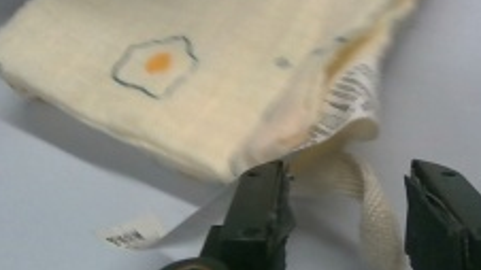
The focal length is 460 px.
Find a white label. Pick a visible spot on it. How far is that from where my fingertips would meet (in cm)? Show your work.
Where the fingertips would meet: pixel (344, 198), depth ≈ 11.2 cm
White label: pixel (137, 234), depth ≈ 14.9 cm
Ahead = object depth − fingertip depth = 14.9 − 11.2 = 3.7 cm
Right of the fingertips ≈ -6.4 cm
Down from the fingertips ≈ 1.4 cm
Total distance = √(ahead² + right² + down²) = √(3.7² + (-6.4)² + 1.4²) = 7.5 cm
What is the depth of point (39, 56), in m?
0.18
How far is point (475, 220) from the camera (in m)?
0.08
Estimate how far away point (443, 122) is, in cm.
15.5
